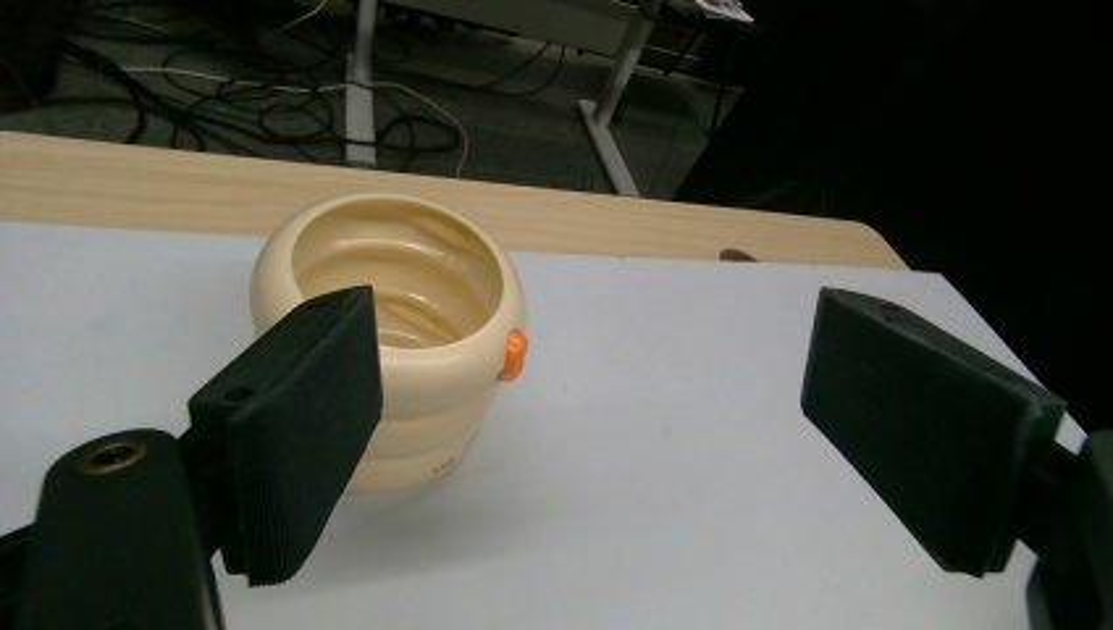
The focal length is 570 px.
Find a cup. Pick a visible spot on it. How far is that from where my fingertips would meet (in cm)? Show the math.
Where the fingertips would meet: at (607, 325), depth ≈ 11.2 cm
Cup: at (387, 242), depth ≈ 25.0 cm
Ahead = object depth - fingertip depth = 25.0 - 11.2 = 13.8 cm
Right of the fingertips ≈ -8.4 cm
Down from the fingertips ≈ -3.4 cm
Distance = √(ahead² + right² + down²) = √(13.8² + (-8.4)² + (-3.4)²) = 16.5 cm
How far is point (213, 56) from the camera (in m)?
1.341
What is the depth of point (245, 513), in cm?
6.6
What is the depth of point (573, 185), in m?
1.545
